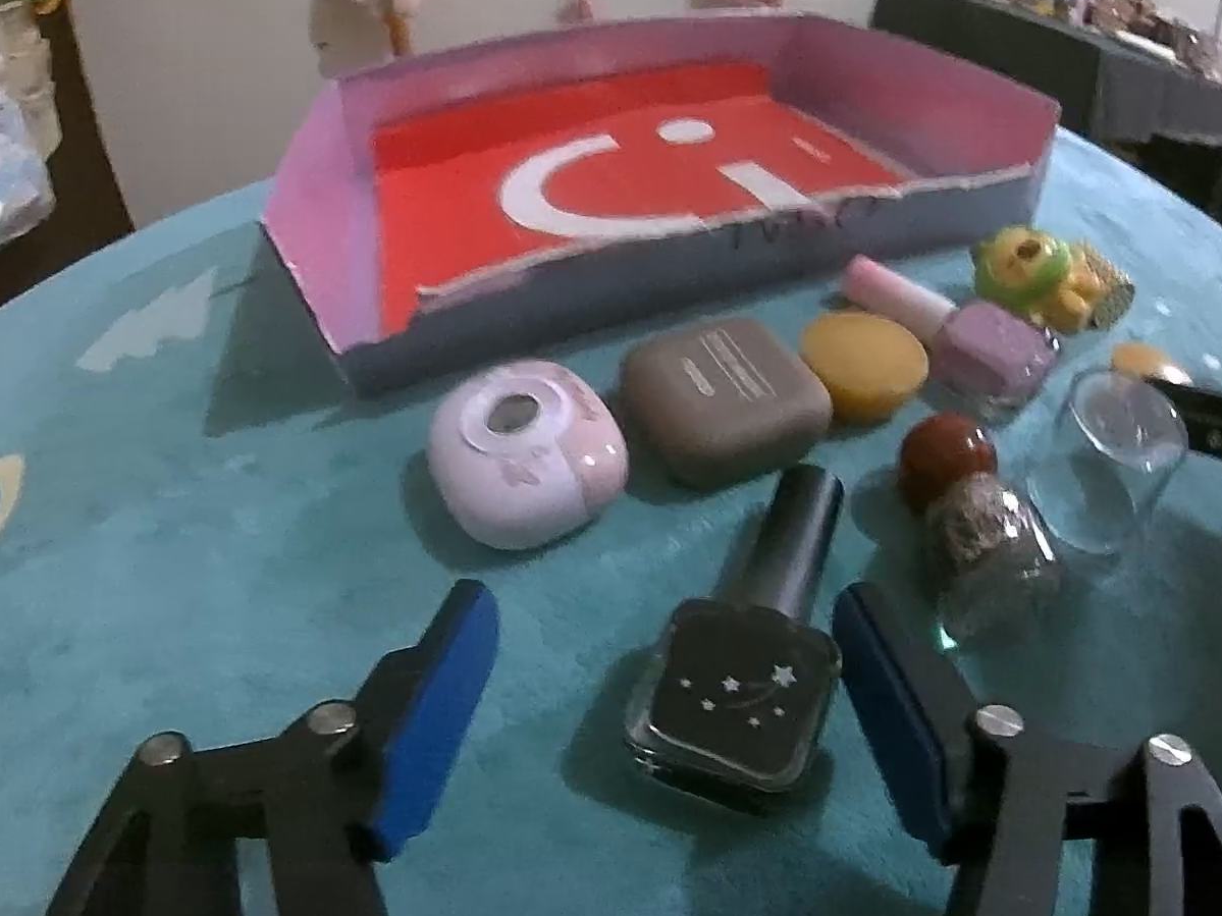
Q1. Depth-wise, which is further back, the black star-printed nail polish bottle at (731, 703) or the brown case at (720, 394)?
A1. The brown case.

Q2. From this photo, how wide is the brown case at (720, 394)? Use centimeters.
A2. 4.8 centimeters.

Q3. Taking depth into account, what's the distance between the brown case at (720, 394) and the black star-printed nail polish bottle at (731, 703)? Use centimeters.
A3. 8.0 centimeters.

